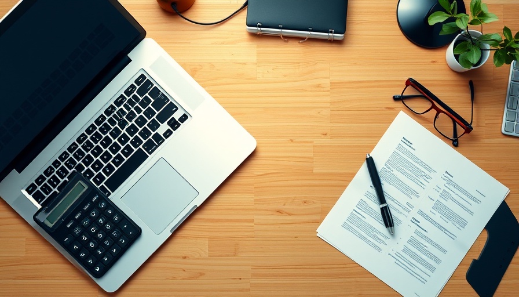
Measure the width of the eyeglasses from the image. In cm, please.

12.8 centimeters

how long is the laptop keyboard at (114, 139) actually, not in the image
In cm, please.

26.6 centimeters

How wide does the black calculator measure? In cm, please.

10.3 centimeters

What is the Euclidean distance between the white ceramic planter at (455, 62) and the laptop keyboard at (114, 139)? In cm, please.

55.4 centimeters

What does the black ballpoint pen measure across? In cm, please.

1.1 centimeters

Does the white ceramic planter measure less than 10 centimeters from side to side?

yes

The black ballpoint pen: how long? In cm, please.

13.2 centimeters

